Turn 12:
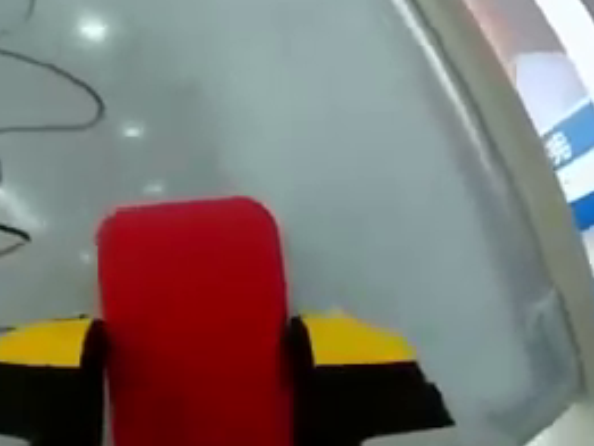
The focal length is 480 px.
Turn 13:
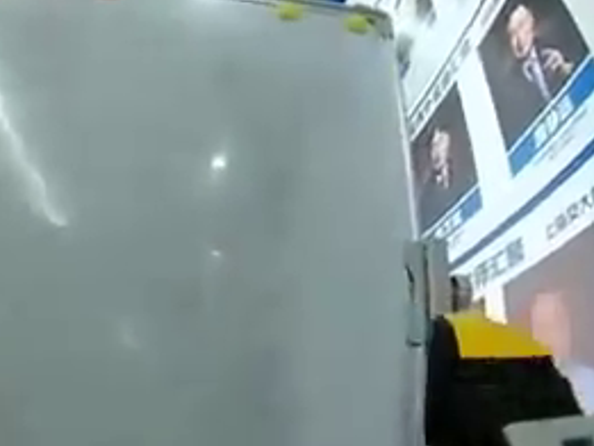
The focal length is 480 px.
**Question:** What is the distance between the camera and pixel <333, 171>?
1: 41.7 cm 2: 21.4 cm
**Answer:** 1

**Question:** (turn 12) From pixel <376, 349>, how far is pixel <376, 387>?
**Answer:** 1.3 cm

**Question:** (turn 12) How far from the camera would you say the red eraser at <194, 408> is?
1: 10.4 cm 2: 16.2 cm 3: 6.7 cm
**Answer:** 1

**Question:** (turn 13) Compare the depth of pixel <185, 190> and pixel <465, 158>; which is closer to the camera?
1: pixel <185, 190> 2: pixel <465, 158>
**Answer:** 1

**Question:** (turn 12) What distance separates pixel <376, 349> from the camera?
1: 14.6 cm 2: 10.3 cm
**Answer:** 2

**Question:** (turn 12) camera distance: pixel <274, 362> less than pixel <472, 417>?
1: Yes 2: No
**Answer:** 1

